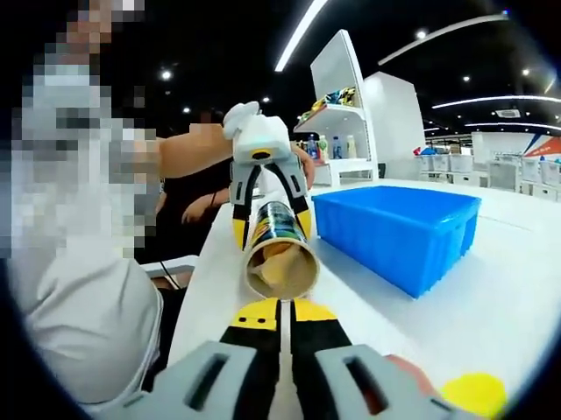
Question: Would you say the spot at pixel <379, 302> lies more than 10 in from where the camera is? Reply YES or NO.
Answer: NO

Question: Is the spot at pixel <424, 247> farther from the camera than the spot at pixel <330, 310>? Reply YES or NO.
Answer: NO

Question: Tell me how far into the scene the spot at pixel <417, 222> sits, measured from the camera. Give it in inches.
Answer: 4.7 in

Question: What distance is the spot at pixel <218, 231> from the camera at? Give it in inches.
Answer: 17.5 in

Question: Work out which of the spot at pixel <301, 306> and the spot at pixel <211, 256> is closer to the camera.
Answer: the spot at pixel <301, 306>

